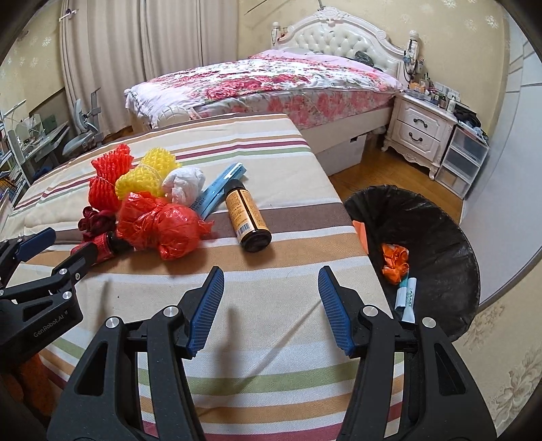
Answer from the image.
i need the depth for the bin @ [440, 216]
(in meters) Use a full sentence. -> Along the camera's viewing axis, the bin @ [440, 216] is 0.291m out.
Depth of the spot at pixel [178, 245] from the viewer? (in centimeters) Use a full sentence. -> Looking through the camera, the spot at pixel [178, 245] is about 14.1cm away.
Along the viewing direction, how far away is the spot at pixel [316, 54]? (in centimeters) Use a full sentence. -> The range from the camera to the spot at pixel [316, 54] is 167.9cm.
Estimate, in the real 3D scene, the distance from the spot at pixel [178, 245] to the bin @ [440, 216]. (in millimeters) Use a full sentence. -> distance from the spot at pixel [178, 245] to the bin @ [440, 216] is roughly 408mm
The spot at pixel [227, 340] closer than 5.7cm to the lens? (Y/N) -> N
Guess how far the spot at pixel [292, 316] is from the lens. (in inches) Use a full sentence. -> The range from the camera to the spot at pixel [292, 316] is 4.9in.
